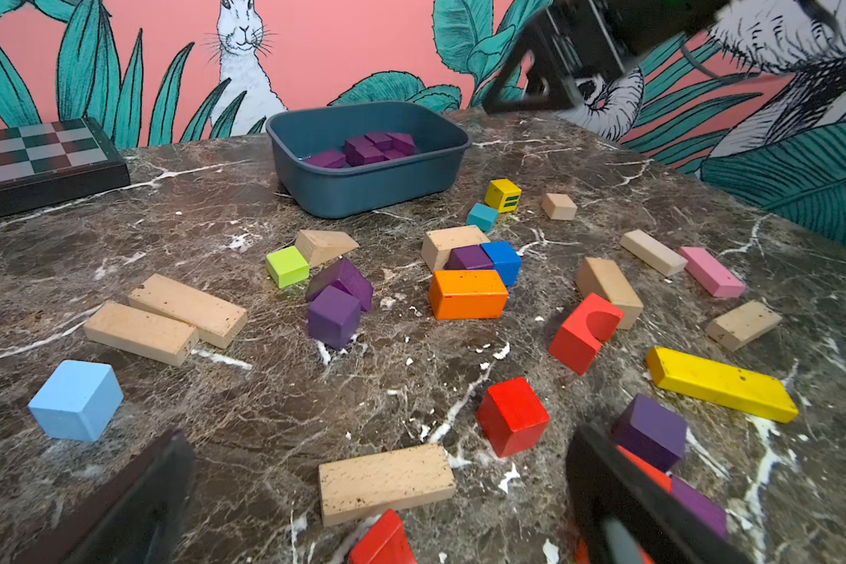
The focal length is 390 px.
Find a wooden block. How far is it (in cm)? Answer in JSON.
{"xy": [406, 477], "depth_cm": 21.5}
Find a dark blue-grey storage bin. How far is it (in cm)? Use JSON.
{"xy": [334, 194], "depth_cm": 41.1}
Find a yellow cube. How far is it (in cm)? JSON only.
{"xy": [502, 197], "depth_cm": 46.2}
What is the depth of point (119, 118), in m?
0.522
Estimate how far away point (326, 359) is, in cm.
28.7
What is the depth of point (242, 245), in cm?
37.8
